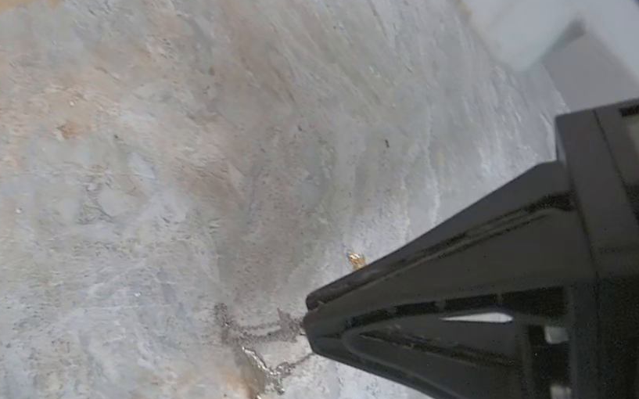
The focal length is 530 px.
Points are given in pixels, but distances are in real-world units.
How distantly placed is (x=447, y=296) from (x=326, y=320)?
42 millimetres

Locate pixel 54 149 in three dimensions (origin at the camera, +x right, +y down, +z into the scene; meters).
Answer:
(-0.100, -0.018, 0.182)

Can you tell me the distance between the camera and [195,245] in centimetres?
21.7

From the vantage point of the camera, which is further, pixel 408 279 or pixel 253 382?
pixel 253 382

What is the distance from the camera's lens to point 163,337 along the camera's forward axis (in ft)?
0.620

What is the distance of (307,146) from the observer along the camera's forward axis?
29.7 centimetres

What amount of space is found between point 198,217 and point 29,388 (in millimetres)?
98

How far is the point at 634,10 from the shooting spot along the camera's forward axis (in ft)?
0.353

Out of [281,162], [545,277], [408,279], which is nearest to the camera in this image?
[545,277]

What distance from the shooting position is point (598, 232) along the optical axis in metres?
0.137

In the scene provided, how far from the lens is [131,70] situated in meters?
0.225

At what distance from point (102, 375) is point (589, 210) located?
145mm

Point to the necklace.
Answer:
(258, 349)

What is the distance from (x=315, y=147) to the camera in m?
0.301

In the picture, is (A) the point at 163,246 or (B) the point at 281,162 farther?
(B) the point at 281,162

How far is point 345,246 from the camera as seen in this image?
11.37 inches

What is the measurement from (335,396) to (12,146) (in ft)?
0.564

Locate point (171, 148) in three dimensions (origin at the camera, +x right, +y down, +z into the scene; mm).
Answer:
(-66, -21, 226)
